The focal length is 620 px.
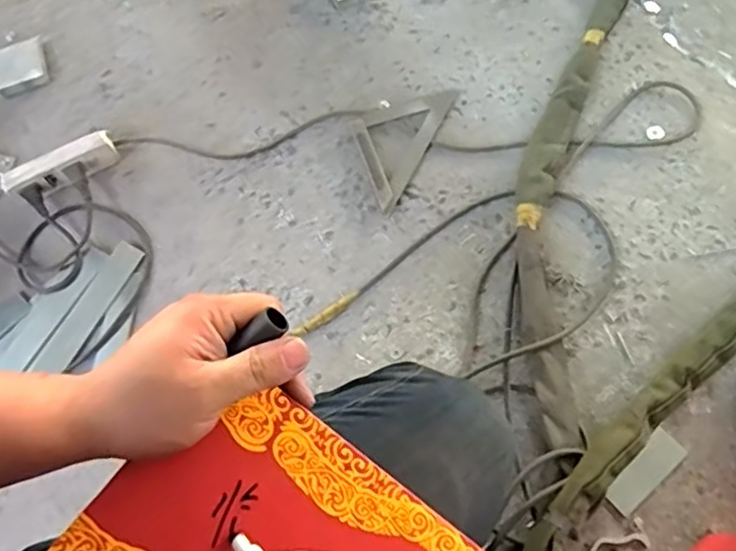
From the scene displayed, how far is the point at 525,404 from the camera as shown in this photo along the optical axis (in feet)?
2.68

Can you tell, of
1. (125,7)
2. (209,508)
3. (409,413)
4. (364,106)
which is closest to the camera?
(209,508)

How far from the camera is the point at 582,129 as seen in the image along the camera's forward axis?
97.2 cm

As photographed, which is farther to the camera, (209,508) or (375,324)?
(375,324)

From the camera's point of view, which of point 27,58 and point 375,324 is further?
point 27,58

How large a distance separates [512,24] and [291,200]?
509 mm

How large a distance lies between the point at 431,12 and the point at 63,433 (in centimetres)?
98.6

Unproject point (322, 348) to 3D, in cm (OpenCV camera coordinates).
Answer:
(-6.2, 10.1, 86.5)

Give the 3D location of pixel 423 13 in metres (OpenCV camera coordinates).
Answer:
(0.099, -0.468, 1.094)

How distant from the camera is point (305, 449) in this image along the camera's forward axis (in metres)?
0.37

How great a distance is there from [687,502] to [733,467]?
7.8 cm

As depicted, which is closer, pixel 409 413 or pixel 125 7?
pixel 409 413

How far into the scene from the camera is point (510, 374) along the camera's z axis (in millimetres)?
827

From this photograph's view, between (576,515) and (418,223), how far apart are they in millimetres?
449

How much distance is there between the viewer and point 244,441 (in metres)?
0.36

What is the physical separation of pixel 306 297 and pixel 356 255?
9.8 cm

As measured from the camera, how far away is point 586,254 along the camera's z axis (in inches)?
35.32

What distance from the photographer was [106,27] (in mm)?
1106

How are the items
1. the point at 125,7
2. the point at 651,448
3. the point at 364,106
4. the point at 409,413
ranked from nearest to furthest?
1. the point at 409,413
2. the point at 651,448
3. the point at 364,106
4. the point at 125,7

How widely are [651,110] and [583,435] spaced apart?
54.7 cm

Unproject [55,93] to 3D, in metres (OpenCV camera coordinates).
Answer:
(-0.531, -0.311, 1.067)

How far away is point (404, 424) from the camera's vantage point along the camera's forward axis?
1.672 ft

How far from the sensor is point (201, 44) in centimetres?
108.2
